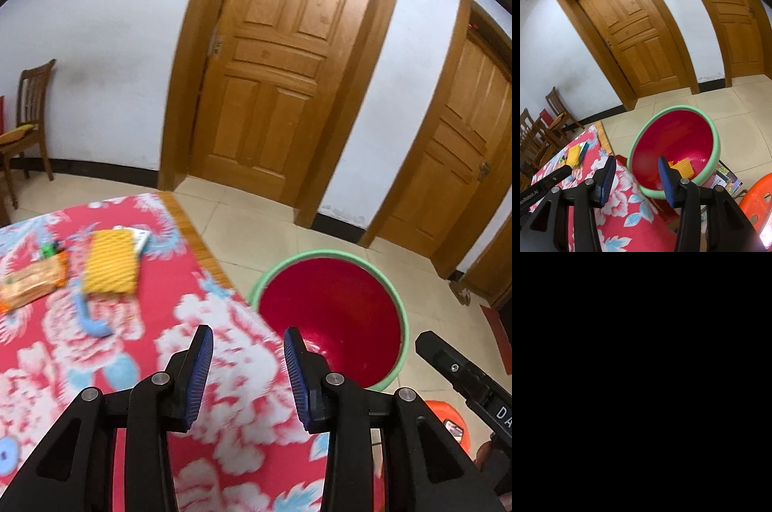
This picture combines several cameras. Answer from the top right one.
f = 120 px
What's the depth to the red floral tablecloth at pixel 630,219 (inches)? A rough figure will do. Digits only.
6

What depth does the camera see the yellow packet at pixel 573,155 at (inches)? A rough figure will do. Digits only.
13

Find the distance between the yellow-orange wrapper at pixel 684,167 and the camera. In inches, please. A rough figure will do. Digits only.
16

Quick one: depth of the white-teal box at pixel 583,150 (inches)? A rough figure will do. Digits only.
14

